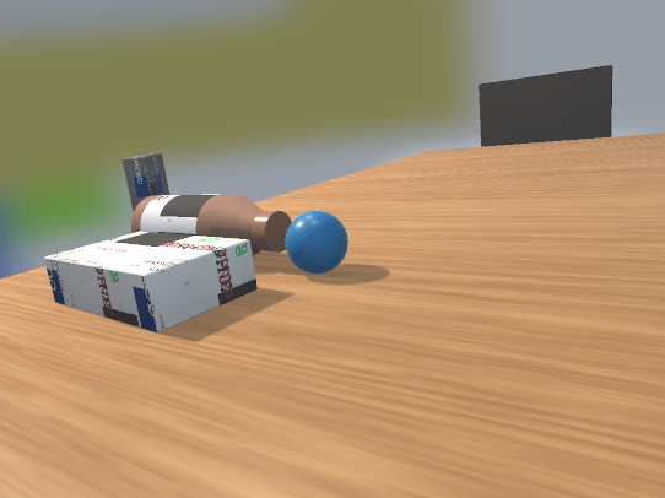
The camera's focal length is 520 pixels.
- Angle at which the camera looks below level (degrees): 14°
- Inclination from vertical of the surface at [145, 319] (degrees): 0°
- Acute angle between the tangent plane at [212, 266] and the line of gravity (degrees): 0°
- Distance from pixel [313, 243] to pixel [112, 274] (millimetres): 123 millimeters
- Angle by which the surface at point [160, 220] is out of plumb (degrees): 25°
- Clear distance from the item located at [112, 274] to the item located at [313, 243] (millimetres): 26 millimeters
